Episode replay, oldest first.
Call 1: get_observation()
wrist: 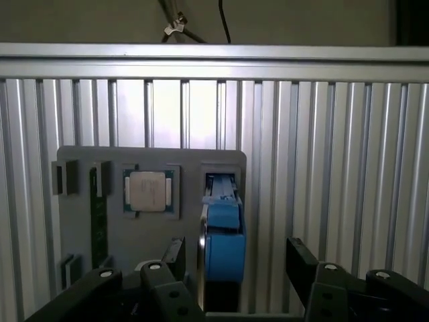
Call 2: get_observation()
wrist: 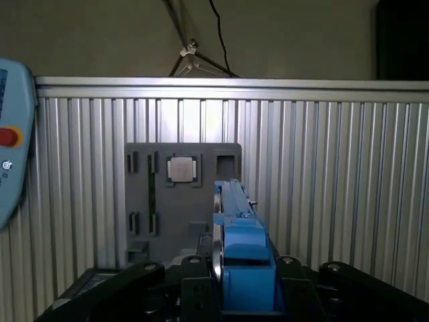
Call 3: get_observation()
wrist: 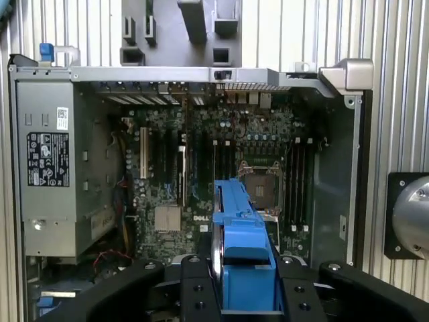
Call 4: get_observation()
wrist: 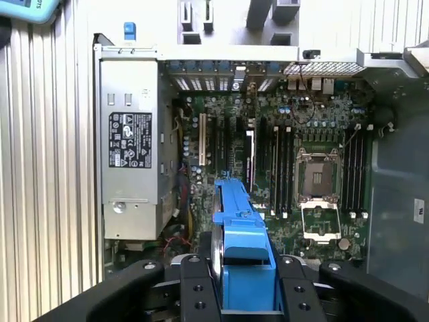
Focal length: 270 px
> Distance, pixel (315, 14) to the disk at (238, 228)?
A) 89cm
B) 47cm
B
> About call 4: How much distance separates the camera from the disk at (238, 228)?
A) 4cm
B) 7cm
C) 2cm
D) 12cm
D
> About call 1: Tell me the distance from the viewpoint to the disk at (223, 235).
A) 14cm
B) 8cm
A
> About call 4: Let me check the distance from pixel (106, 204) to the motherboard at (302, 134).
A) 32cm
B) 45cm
A
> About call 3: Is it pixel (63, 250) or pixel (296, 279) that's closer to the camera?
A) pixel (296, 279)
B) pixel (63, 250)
A
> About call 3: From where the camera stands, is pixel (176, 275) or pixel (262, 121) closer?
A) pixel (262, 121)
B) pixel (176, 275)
B
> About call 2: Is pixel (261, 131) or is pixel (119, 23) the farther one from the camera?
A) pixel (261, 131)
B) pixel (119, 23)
B
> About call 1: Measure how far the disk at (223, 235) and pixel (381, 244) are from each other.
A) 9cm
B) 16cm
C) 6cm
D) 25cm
D
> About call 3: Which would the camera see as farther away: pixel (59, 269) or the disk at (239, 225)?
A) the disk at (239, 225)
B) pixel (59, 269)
B
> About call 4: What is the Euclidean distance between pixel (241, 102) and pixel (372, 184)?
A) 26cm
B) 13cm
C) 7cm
A
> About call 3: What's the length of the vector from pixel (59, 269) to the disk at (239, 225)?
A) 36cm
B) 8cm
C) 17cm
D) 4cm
A
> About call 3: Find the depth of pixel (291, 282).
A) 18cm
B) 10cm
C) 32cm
B
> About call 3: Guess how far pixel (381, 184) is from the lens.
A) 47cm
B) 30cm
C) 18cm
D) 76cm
A
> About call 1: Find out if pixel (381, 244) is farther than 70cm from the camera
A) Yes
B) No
B
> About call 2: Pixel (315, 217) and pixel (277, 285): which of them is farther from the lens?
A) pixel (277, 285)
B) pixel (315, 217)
B
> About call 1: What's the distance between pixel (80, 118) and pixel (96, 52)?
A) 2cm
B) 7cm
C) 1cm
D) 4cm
B
